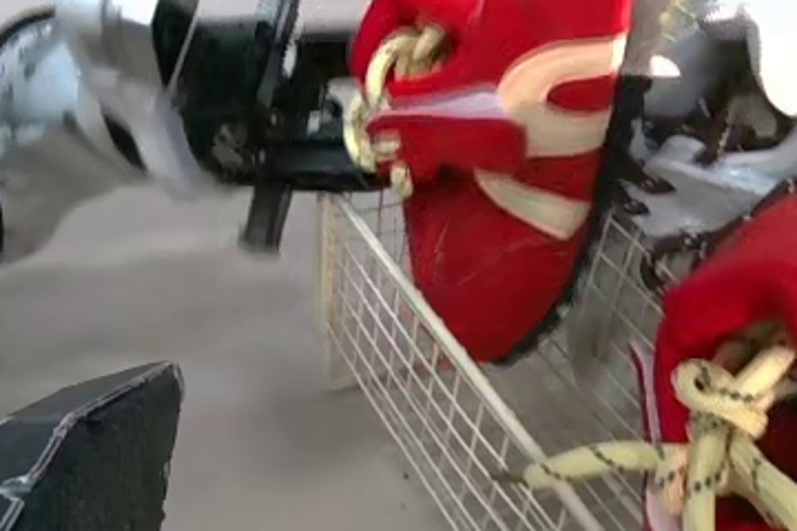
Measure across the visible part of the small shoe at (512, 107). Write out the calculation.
Physical span ≈ 6.7 cm
Endpoints: (367, 103), (615, 111)
Span in the image = √((615 - 367)² + (111 - 103)²) = 248 px
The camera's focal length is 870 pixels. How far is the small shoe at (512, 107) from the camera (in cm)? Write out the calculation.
Distance from the camera = focal length · physical span / span in the image = 870 · 6.7 / 248 = 23.5 cm
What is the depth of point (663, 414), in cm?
17.2
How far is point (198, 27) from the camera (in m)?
0.266
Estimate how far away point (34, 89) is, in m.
0.295
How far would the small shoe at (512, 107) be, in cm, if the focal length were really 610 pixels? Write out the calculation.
Distance from the camera = focal length · physical span / span in the image = 610 · 6.7 / 248 = 16.5 cm
